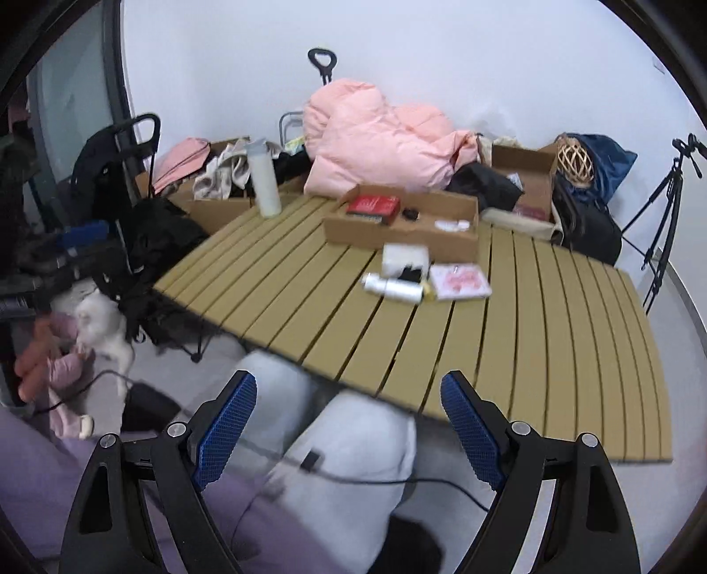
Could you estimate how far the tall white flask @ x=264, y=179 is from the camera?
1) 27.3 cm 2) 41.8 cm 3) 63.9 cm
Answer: 3
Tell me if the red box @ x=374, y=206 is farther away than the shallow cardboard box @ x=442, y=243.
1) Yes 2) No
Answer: 1
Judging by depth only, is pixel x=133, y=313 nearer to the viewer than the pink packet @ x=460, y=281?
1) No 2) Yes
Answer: 1
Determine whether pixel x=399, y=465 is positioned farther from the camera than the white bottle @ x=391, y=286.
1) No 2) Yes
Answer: 1
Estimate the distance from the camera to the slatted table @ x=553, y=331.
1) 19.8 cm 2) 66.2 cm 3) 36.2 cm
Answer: 3
